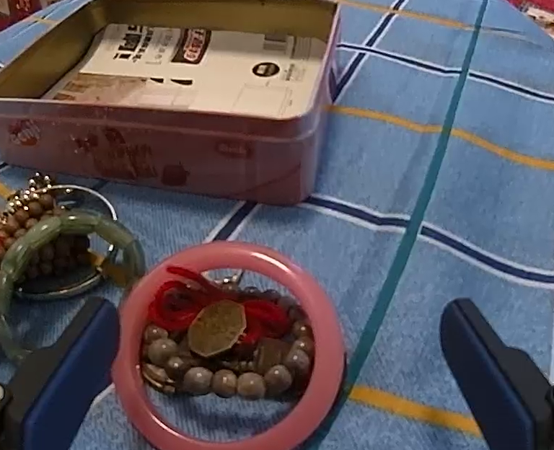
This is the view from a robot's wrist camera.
Would you say the spot at (29, 167) or the spot at (140, 271) is farther from the camera?
Answer:
spot at (29, 167)
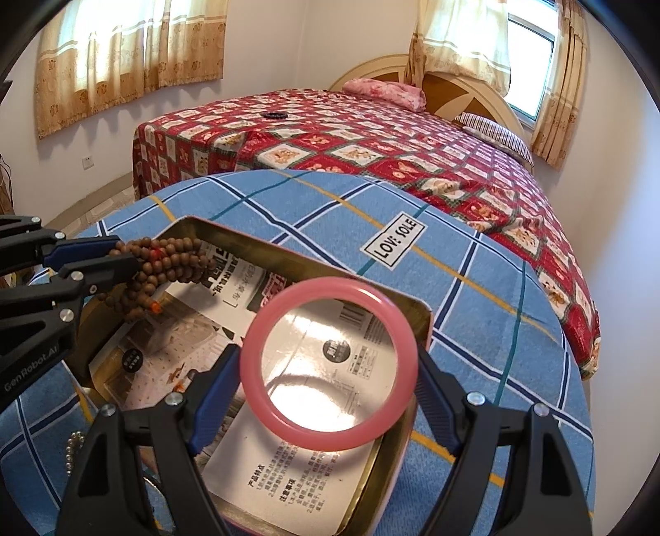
Would you say the spot at (300, 73) or the spot at (250, 231) is farther from the camera?
Answer:
spot at (300, 73)
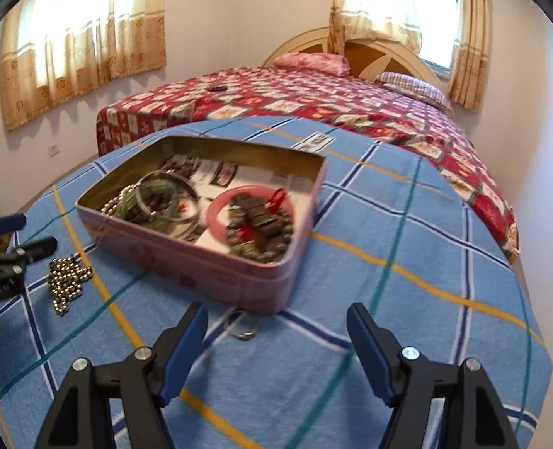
Would you say the spot at (124, 150) or the spot at (93, 257) is farther from the camera?
Answer:
spot at (124, 150)
